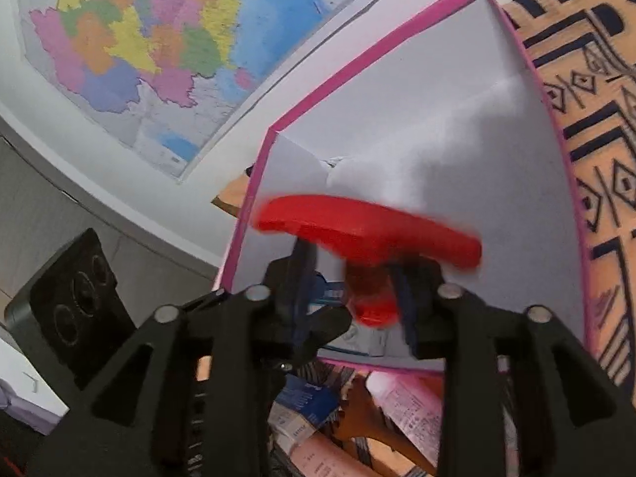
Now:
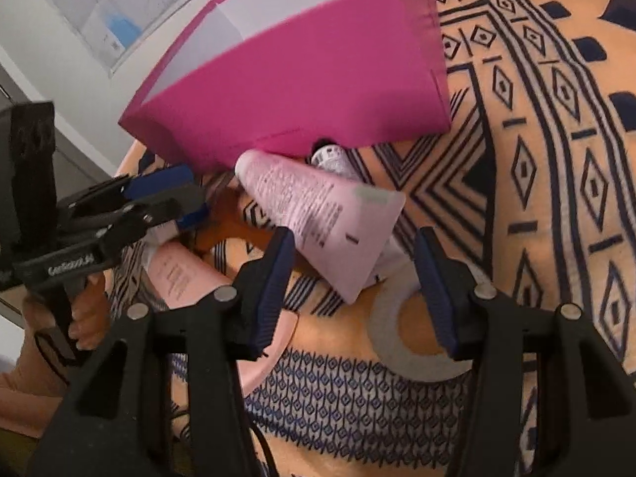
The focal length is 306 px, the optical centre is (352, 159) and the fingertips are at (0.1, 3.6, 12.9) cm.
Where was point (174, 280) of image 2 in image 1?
[323, 476]
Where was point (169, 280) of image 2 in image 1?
[318, 475]
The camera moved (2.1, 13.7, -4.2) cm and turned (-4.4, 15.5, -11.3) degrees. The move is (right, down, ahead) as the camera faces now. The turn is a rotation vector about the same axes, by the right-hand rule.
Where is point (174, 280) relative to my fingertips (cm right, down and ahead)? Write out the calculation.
Same point in image 1: (323, 476)
Lens distortion: too large to triangulate
Depth ≈ 18.0 cm
Right of the camera ≈ -12.7 cm
Down from the camera ≈ 8.7 cm
From the fingertips = (right, down, depth) - fingertips = (-12.7, 8.7, 18.0) - (0.1, 3.6, 12.9) = (-12.8, 5.1, 5.1) cm
Between the fingers? no
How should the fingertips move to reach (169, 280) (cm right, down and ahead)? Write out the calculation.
Same point in image 1: (318, 475)
Lens distortion: too large to triangulate
Depth ≈ 18.1 cm
Right of the camera ≈ -13.3 cm
Down from the camera ≈ 8.9 cm
From the fingertips = (right, down, depth) - fingertips = (-13.3, 8.9, 18.1) - (0.1, 3.6, 12.9) = (-13.4, 5.3, 5.2) cm
Between the fingers? no
